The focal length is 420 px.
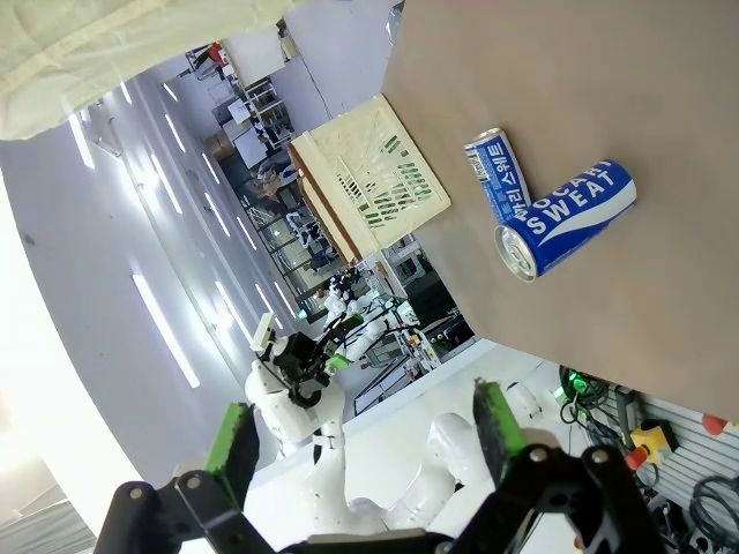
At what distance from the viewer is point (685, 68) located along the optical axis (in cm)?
18.8

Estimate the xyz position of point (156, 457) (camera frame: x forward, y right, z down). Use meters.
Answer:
(2.217, -1.349, 1.092)

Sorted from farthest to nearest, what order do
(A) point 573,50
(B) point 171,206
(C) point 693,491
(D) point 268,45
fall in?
(B) point 171,206
(D) point 268,45
(C) point 693,491
(A) point 573,50

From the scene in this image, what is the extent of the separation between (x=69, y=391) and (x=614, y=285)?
8.171 feet

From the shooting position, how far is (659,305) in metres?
0.35

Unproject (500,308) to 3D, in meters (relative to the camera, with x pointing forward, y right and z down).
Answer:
(0.819, 0.271, 0.048)

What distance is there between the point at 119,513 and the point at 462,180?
25.59 inches

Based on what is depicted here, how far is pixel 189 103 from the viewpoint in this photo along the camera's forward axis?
5.62m

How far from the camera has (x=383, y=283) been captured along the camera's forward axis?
390.4cm

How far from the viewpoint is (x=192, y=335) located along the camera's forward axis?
12.524 feet

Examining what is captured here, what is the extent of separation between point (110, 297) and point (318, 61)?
119.45 inches

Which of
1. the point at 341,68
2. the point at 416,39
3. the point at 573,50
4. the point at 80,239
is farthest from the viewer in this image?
the point at 341,68

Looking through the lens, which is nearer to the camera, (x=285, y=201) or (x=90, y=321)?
(x=90, y=321)

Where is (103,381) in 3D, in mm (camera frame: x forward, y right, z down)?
(2101, -1619, 584)

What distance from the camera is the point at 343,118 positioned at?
0.71 metres

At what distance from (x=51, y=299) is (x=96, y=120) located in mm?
2511

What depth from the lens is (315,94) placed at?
4.57m

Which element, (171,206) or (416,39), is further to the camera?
(171,206)

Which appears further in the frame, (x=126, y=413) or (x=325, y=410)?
(x=126, y=413)

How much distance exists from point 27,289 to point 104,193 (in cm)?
171.3

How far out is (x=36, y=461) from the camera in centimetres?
184.8

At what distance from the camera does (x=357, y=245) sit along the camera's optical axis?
0.72m

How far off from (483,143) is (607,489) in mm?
429
